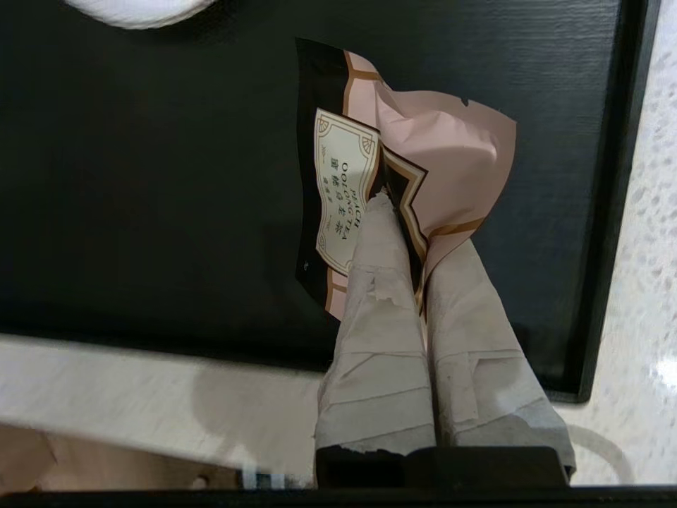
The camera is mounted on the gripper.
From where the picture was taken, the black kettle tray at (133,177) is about 18.1 cm away.
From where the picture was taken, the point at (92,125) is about 17.8 cm away.
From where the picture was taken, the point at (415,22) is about 14.3 cm away.
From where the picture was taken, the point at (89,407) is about 23.5 cm away.
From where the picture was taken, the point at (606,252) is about 15.0 cm away.
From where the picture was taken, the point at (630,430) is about 17.3 cm away.
